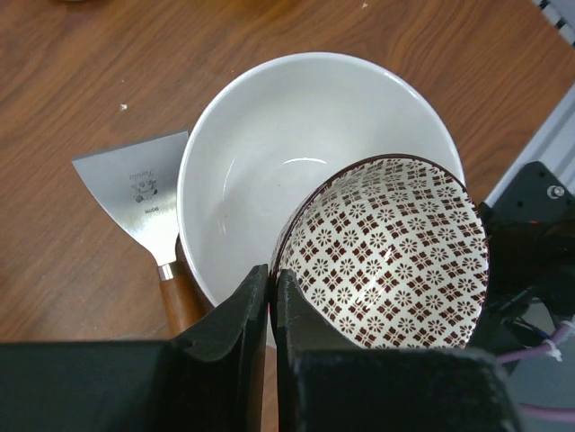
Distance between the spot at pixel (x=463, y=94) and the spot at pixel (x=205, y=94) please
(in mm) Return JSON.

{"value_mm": 245}

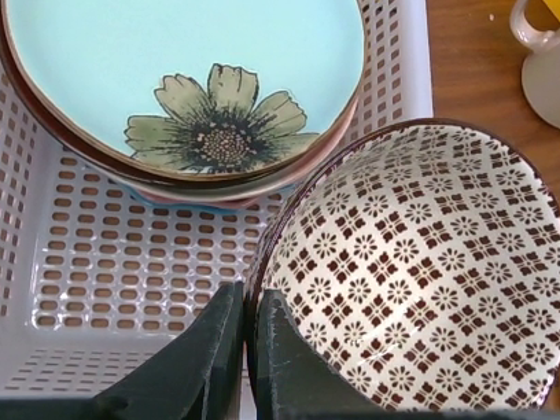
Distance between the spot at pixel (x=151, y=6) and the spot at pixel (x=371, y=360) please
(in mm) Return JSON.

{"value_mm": 223}

